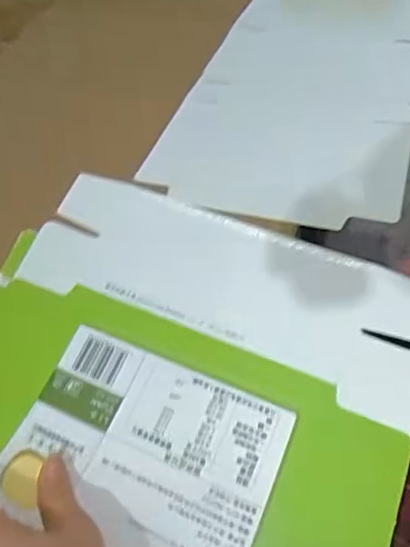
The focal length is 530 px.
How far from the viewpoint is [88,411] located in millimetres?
351

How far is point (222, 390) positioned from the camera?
0.34 metres

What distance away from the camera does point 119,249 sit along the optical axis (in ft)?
1.30

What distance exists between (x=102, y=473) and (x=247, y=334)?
0.12 meters

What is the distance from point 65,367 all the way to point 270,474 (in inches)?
5.87

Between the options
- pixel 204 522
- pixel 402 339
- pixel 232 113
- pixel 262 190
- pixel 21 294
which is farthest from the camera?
pixel 262 190

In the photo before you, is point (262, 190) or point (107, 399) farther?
point (262, 190)

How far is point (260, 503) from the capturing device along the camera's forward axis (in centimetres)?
31.3

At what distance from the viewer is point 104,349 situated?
1.207ft

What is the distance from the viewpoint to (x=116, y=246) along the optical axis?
397 mm

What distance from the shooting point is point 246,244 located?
38.9 cm

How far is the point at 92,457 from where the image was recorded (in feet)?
1.10

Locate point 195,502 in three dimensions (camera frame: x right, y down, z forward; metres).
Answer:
(-0.006, 0.131, 0.317)

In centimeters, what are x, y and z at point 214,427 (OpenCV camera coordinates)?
(0.6, 9.4, 33.7)

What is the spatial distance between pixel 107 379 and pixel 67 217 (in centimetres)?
13.0

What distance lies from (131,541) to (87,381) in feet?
0.33

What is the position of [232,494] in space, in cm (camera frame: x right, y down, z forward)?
(1.6, 12.6, 31.8)

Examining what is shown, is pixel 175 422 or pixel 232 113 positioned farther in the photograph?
pixel 232 113

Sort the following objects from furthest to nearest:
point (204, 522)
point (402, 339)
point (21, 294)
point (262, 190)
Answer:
point (262, 190) → point (21, 294) → point (402, 339) → point (204, 522)

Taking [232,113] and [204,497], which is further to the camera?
[232,113]

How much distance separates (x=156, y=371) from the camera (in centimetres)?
35.7

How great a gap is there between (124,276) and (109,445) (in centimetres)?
11.3

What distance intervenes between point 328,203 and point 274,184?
93 mm
